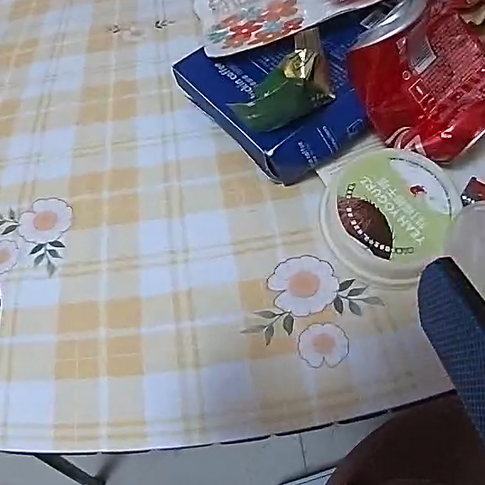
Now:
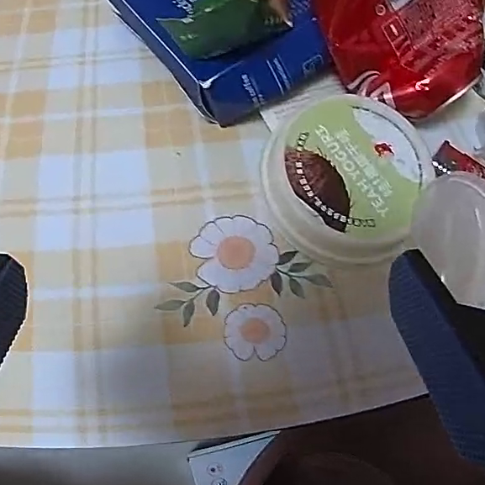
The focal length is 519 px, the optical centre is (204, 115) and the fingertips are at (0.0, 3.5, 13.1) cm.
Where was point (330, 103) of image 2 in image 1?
[372, 158]
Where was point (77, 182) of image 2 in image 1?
[171, 240]
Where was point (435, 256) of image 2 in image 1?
[466, 267]
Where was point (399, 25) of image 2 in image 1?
[423, 86]
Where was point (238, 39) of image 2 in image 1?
[292, 113]
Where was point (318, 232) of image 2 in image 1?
[368, 261]
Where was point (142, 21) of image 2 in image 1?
[213, 105]
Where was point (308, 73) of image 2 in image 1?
[352, 135]
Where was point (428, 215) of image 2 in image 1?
[458, 240]
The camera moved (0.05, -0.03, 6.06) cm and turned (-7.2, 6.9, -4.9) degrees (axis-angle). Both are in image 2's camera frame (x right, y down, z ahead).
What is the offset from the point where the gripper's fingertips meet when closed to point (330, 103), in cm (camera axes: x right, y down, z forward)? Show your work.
Match in image 1: (372, 158)
Lens distortion: too large to triangulate
Depth by eye ≈ 25.0 cm
Right of the camera = (x − centre x) × depth ÷ focal length = (330 − 204) × 25.0 ÷ 519 = 6.1 cm
Down from the camera = (y − centre y) × depth ÷ focal length = (103 − 115) × 25.0 ÷ 519 = -0.6 cm
From the fingertips = (right, down, depth) − fingertips = (6.1, -0.6, 25.0) − (0.0, 3.5, 13.1) = (6.1, -4.1, 11.9) cm
Between the fingers? no
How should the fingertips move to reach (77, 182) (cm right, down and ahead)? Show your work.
Match in image 1: (171, 240)
Lens distortion: too large to triangulate
Depth by eye ≈ 25.1 cm
Right of the camera ≈ -6.3 cm
Down from the camera ≈ 3.3 cm
From the fingertips = (right, down, depth) − fingertips = (-6.3, 3.3, 25.1) − (0.0, 3.5, 13.1) = (-6.3, -0.2, 12.0) cm
Between the fingers? no
